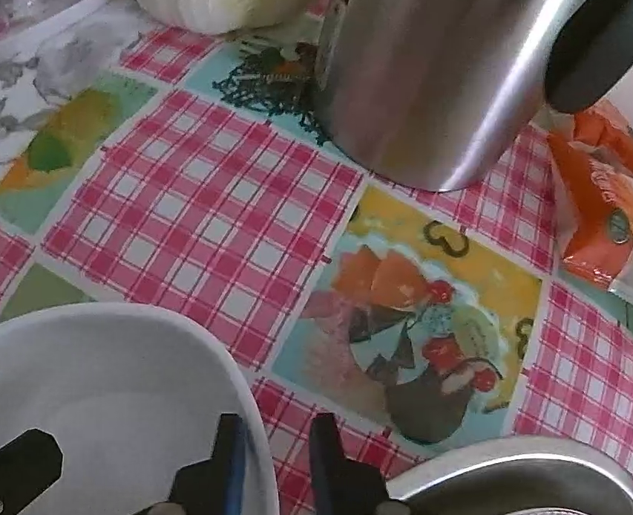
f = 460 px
Need depth of the surface at column 513, row 96 from the camera. I need it in cm. Round it. Leave out the unit.

19

Does the surface at column 583, row 378 lie beyond 30 cm of the camera?

no

The surface at column 400, row 18 is how far from the camera? I need it in cm. Round it. Leave out the unit.

17

